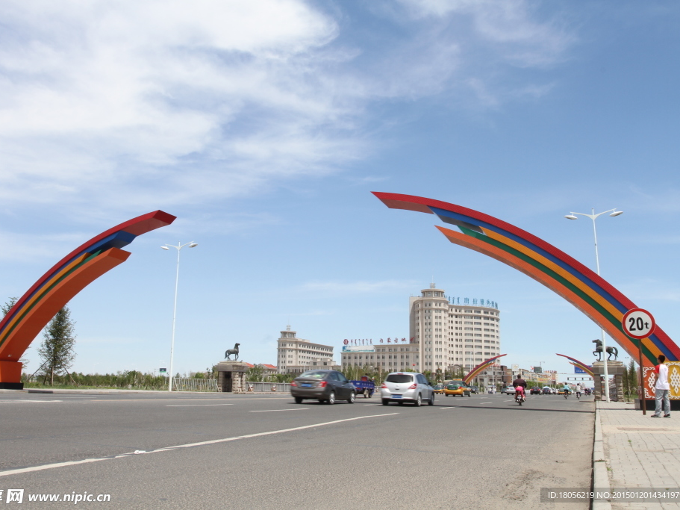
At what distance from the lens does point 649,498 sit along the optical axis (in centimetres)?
512

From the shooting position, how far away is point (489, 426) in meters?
13.9

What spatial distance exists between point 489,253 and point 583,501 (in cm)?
2339

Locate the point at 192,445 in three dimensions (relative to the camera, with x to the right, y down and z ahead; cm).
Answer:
(-209, 269, 796)

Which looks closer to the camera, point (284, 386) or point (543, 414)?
point (543, 414)

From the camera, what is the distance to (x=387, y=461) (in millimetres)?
7549

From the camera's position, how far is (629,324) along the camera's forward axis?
52.0 ft

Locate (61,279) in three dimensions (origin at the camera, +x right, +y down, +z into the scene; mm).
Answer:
(-14473, 1277, 29204)

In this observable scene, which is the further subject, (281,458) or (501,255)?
(501,255)

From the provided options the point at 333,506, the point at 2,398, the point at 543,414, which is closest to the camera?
the point at 333,506

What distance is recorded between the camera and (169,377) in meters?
41.1

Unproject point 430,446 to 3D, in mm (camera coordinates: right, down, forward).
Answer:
(1497, 3166, 9365)

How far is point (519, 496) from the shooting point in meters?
5.74

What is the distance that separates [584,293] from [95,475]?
76.0 feet

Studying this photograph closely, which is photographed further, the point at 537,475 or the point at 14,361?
the point at 14,361

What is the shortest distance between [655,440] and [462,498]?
6.37m

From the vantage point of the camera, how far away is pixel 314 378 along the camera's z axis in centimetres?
2218

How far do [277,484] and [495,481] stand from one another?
8.30 feet

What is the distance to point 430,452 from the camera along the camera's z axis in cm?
863

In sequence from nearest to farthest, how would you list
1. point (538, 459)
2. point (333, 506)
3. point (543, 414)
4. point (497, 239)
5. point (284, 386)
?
point (333, 506) < point (538, 459) < point (543, 414) < point (497, 239) < point (284, 386)

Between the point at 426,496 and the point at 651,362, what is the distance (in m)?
20.3

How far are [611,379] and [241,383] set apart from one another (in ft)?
93.5

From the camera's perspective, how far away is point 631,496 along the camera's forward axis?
5.20 metres
